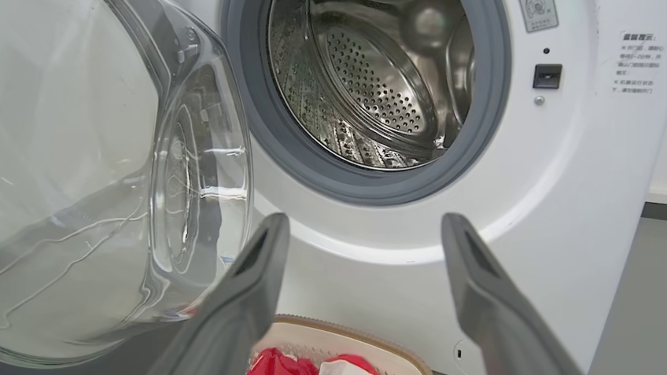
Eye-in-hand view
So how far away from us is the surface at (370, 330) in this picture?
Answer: 607 millimeters
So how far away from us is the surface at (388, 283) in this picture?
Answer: 538 millimeters
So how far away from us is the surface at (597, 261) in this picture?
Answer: 385 millimeters
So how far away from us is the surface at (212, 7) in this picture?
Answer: 478 millimeters
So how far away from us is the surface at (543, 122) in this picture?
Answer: 364 millimeters
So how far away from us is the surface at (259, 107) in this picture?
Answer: 532 millimeters
